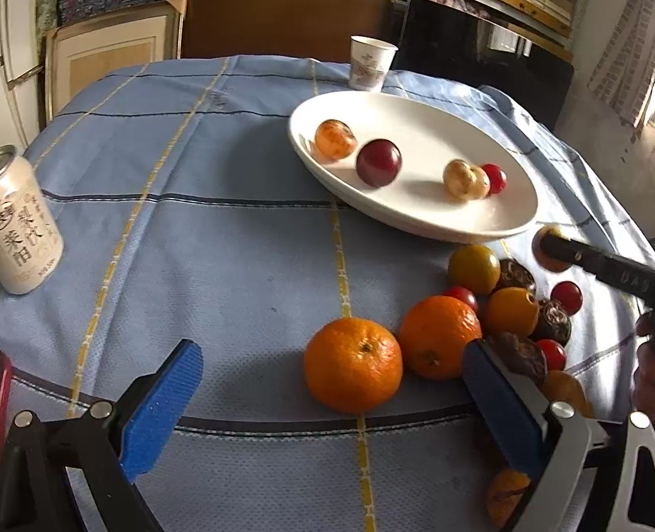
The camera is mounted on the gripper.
1. What's the distance to the orange @ (x=353, y=364) from the camera position?
13 cm
2. What's the distance to pixel (x=456, y=439) from the camera position?
15 cm
3. What's the distance to pixel (x=460, y=298) from the camera position?
18 cm
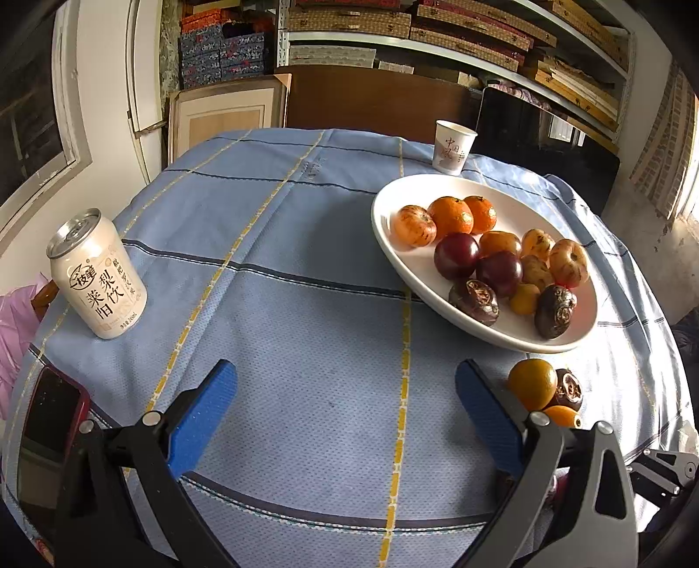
4. What's the distance to pixel (x=324, y=192) from the camera position?
32 cm
5. What's the distance to pixel (x=331, y=293) from the camera position?
21 cm
6. What's the distance to the paper cup @ (x=452, y=149) from the camera position?
37 cm
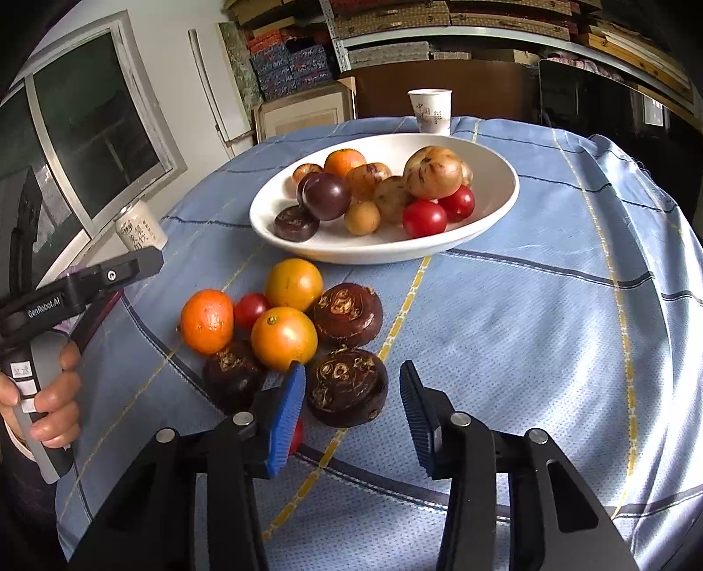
7. What's the distance to the blue tablecloth @ (x=527, y=329) from the camera position?
14 cm
8. What's the distance to pixel (x=413, y=89) from the camera position?
94 cm
9. What's the distance to pixel (x=121, y=277) from the camera position?
11 cm
